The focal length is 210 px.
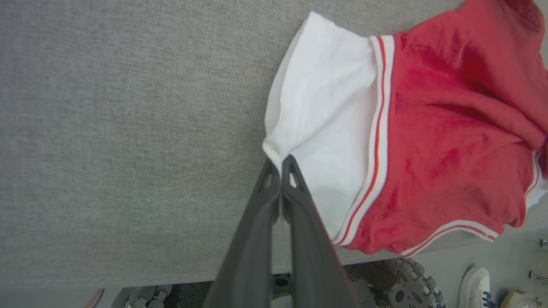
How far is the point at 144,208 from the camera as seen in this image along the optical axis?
120mm

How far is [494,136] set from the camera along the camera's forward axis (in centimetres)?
18.7

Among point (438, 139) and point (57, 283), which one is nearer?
point (57, 283)

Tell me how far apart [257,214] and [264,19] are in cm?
11.8

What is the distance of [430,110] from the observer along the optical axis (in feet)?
0.555

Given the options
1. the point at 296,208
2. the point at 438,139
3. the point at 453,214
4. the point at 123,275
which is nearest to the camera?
the point at 296,208

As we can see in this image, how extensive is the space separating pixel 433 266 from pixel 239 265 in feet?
2.913

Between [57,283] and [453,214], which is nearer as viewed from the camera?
[57,283]

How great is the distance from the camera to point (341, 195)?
0.486ft

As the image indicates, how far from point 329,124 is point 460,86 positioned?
13.4 cm

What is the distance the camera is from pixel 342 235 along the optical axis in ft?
0.516

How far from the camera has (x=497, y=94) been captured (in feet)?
0.583

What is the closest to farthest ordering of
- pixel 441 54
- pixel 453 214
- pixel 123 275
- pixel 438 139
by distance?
pixel 123 275
pixel 441 54
pixel 438 139
pixel 453 214

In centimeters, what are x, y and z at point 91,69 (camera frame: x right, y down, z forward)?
(-9.3, -4.0, 10.4)

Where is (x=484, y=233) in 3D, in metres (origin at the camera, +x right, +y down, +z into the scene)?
(0.233, 0.095, 0.217)

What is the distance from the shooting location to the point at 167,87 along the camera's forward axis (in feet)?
0.378

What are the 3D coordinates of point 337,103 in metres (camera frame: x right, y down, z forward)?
(0.040, -0.028, 0.130)

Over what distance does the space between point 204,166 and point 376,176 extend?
0.385ft

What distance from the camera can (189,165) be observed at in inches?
4.87

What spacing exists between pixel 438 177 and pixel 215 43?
7.86 inches

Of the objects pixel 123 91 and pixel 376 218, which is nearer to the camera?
pixel 123 91

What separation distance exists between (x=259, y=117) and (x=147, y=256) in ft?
0.364

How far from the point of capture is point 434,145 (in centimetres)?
17.3
